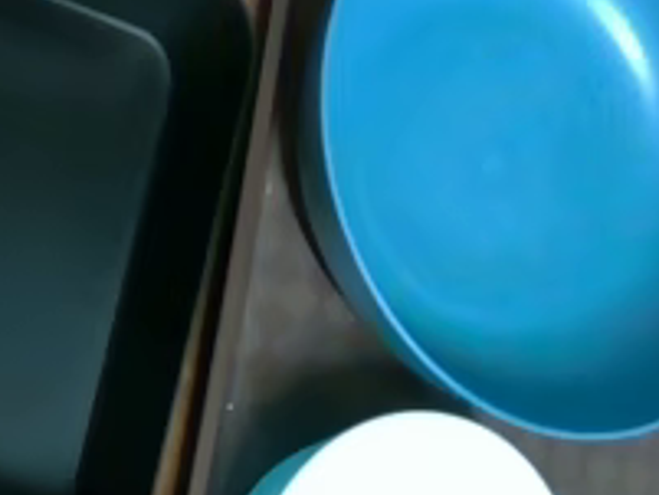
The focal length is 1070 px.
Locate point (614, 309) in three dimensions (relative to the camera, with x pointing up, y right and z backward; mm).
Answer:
(-24, 100, -423)

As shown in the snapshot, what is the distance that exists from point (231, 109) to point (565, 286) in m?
0.15

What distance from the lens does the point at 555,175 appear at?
0.43 metres

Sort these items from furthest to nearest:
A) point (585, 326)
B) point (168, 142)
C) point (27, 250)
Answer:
1. point (585, 326)
2. point (168, 142)
3. point (27, 250)

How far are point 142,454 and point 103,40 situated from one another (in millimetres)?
136

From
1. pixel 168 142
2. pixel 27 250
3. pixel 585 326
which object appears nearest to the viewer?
pixel 27 250

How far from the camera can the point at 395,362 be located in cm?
39.2

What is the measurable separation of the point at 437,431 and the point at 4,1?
193mm

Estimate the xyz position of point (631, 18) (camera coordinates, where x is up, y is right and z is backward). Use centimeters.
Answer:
(8.6, 10.9, -44.8)

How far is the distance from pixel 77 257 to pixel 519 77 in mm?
188

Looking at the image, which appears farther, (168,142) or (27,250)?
(168,142)

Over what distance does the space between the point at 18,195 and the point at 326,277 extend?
0.372 feet

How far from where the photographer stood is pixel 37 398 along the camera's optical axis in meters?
0.32

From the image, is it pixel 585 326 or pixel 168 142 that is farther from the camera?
pixel 585 326

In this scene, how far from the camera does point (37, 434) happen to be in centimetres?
31.8

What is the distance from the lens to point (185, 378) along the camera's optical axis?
13.68 inches

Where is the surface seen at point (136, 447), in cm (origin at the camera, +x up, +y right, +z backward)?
(-6.0, -5.8, -31.4)

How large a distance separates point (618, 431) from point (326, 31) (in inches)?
6.32

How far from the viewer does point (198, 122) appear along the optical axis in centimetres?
35.0

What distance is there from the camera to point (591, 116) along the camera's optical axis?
443 mm

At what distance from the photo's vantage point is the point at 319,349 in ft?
1.24

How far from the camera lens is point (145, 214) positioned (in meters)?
0.35
